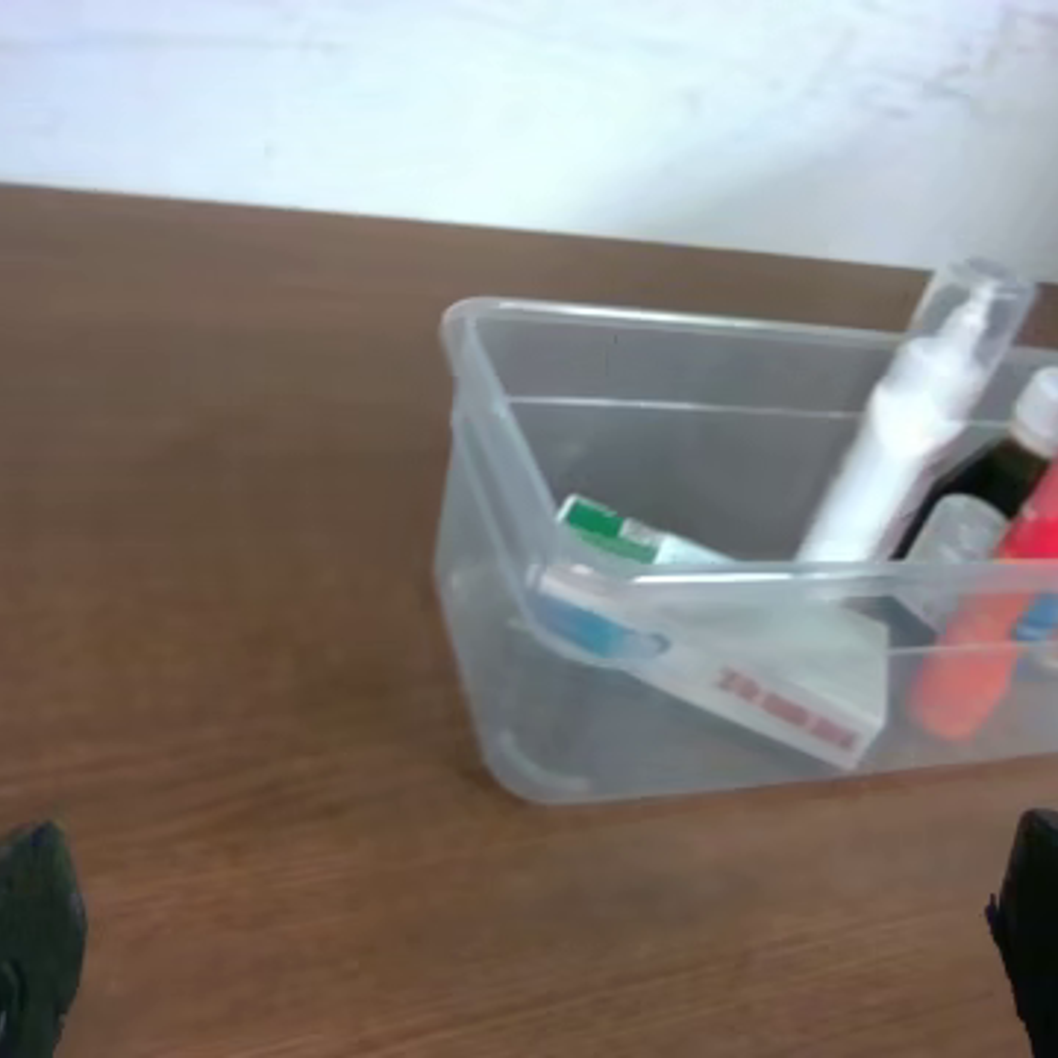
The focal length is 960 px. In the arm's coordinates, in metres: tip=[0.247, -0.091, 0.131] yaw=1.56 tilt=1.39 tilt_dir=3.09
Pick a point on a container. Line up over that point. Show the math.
Container: at (659, 412)
Where the gripper would land: below the picture
Error right in the picture ≈ 0.056 m
Error up in the picture ≈ 0.242 m
Picture right, in the arm's axes = (cos(yaw), sin(yaw)) = (cos(1.56), sin(1.56)) = (0.011, 1.000)
Picture up, in the arm's axes = (-sin(yaw), cos(yaw)) = (-1.000, 0.011)
Move = error right × picture right + error up × picture up = 0.056 × (0.011, 1.000) + 0.242 × (-1.000, 0.011) = (-0.241, 0.059) m
Goal = tip + move = (0.247, -0.091) + (-0.241, 0.059) = (0.006, -0.032) m
Length of the move = √((-0.241)² + 0.059²) = 0.248 m
Lined up before moving (within 0.02 m)? 0.248 ≥ 0.02, so no
